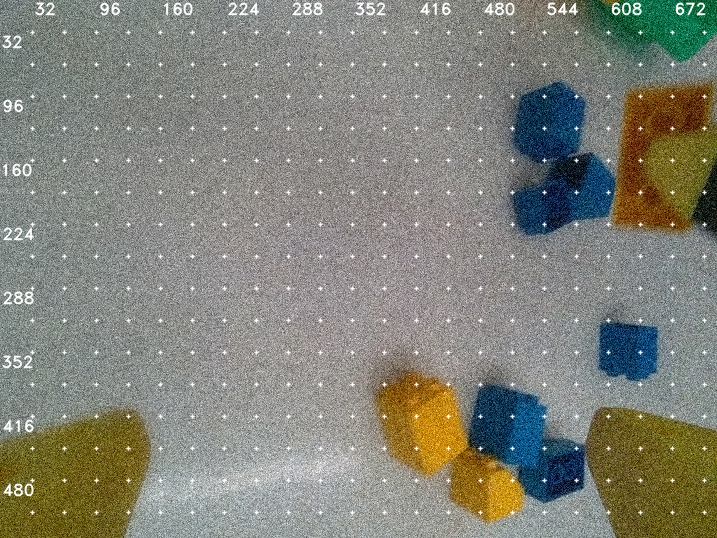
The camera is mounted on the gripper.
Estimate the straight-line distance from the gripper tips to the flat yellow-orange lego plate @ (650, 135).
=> From the fingertips, the distance to the flat yellow-orange lego plate @ (650, 135) comes to 7.3 inches.
